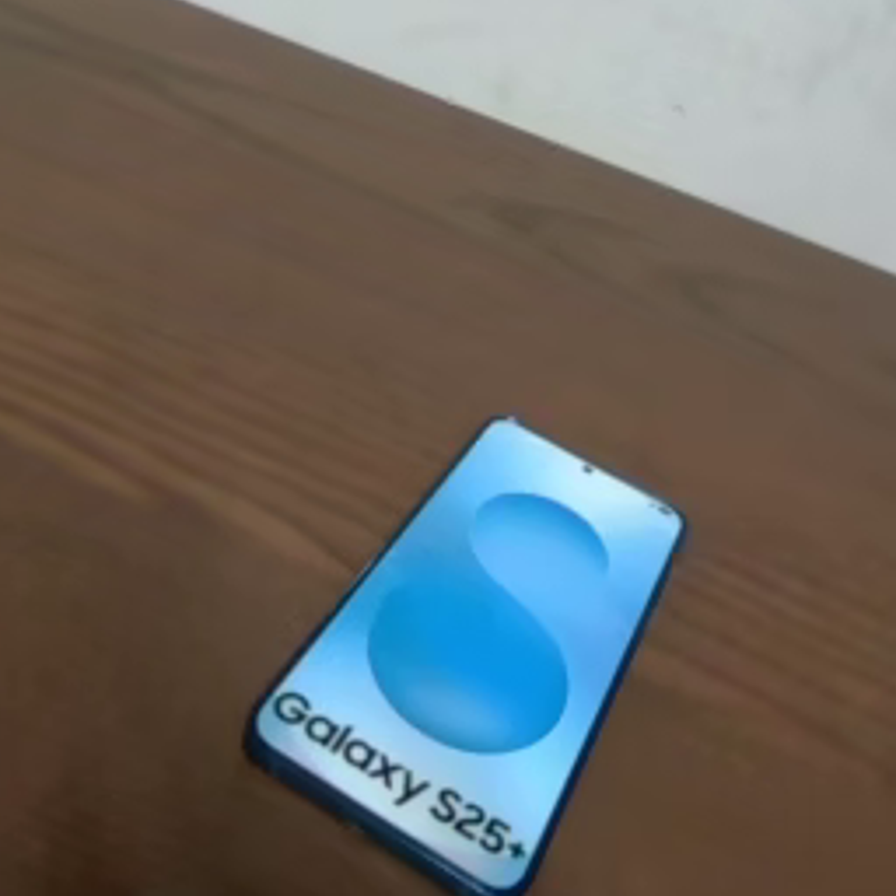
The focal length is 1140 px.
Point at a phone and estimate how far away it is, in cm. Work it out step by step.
Location: (428, 719)
Opposite edges: (365, 573), (601, 724)
Span in the image = √((601 - 365)² + (724 - 573)²) = 280 px
Physical span ≈ 7.4 cm
Distance from the camera = focal length × physical span / span in the image = 1140 × 7.4 / 280 = 30.1 cm
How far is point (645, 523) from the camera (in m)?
0.368
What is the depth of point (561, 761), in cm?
28.4
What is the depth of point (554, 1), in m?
0.582
